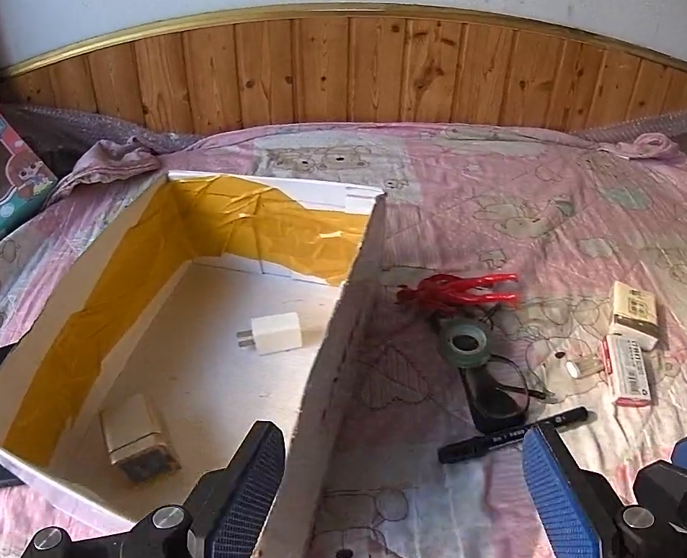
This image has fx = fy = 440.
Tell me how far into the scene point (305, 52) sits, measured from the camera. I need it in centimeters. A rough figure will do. 66 cm
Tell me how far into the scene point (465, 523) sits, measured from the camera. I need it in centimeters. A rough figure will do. 27 cm
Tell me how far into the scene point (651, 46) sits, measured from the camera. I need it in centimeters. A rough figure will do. 62 cm
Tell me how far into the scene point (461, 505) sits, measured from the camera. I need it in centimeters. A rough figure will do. 28 cm
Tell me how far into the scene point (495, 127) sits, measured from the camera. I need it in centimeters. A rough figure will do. 75 cm
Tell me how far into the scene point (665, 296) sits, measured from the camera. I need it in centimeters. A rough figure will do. 44 cm
